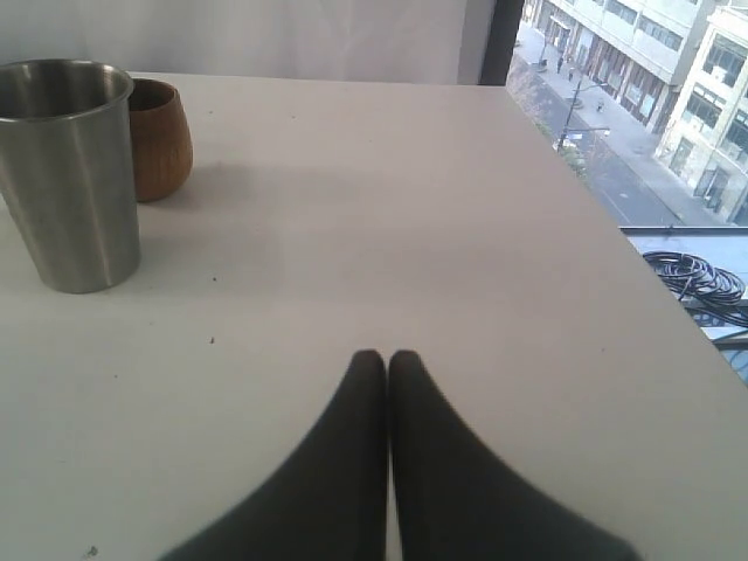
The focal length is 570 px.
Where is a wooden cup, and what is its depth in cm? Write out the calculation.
Position in the image: (160, 138)
Edge pixels: (156, 81), (166, 197)
Apparent size = √((166 - 156)² + (197 - 81)²) = 116 px
Actual size ≈ 9.4 cm
Depth = focal length · actual size / apparent size = 570 · 9.4 / 116 = 46.2 cm
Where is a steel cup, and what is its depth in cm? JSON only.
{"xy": [71, 175], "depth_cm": 33.3}
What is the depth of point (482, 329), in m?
0.402
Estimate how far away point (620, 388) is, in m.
0.367
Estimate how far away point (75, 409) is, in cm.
31.4
